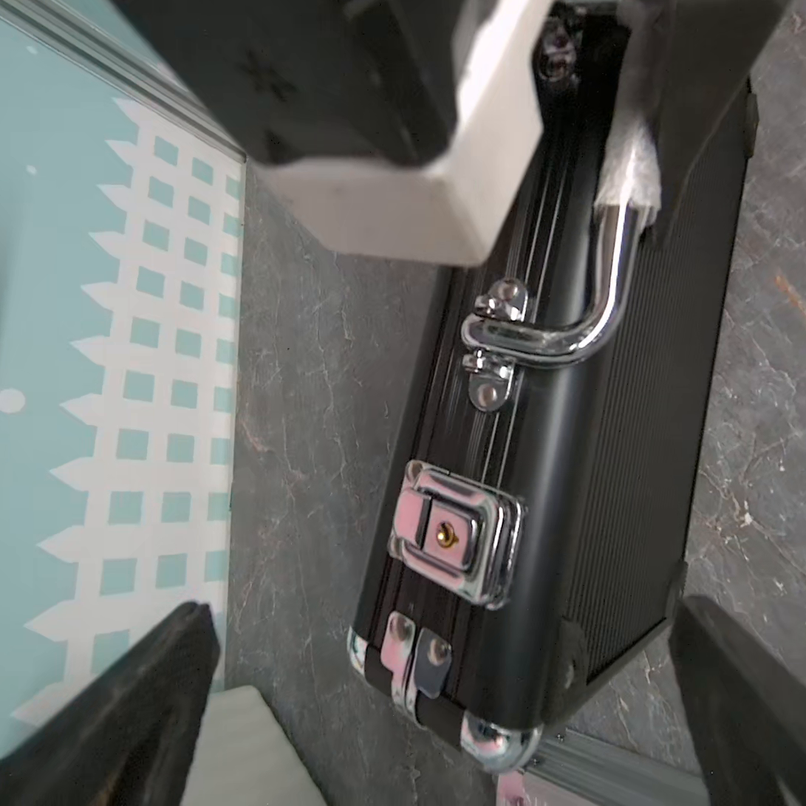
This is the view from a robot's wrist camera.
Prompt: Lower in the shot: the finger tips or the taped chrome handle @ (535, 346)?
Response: The finger tips.

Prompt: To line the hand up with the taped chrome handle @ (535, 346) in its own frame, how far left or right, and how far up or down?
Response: Right by 0.9 inches; up by 1.2 inches.

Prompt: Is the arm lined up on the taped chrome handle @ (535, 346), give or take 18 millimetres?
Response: No.

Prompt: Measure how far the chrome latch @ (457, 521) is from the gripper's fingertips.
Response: About 1.5 inches.

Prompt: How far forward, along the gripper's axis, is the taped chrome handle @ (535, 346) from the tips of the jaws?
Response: About 2.1 inches.

